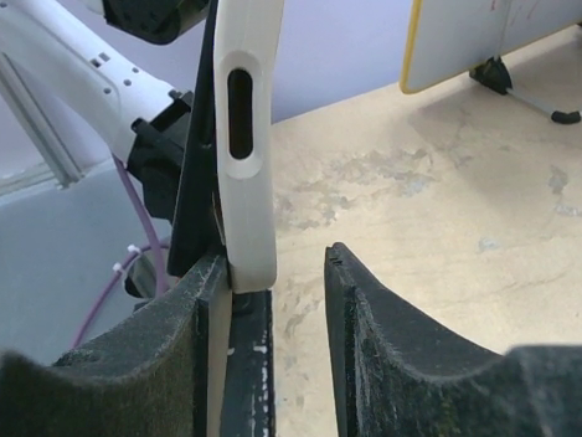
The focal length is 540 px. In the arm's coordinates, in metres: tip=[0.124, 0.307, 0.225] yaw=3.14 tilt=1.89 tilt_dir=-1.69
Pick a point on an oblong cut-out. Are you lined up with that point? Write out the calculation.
Oblong cut-out: at (241, 114)
Where the gripper would land if lowered straight down: below the picture
Gap right in the picture ≈ 0.009 m
Gap up in the picture ≈ -0.014 m, ignoring height (the point only appears above the landing spot because of the viewpoint)
Picture right, in the arm's axes = (cos(yaw), sin(yaw)) = (cos(3.14), sin(3.14)) = (-1.000, 0.002)
Picture up, in the arm's axes = (-sin(yaw), cos(yaw)) = (-0.002, -1.000)
Move = gap right × picture right + gap up × picture up = 0.009 × (-1.000, 0.002) + (-0.014) × (-0.002, -1.000) = (-0.009, 0.014) m
Goal = tip + move = (0.124, 0.307) + (-0.009, 0.014) = (0.115, 0.321) m
Distance to move = √((-0.009)² + 0.014²) = 0.017 m
Lined up (within 0.02 m)? 0.017 < 0.02, so yes
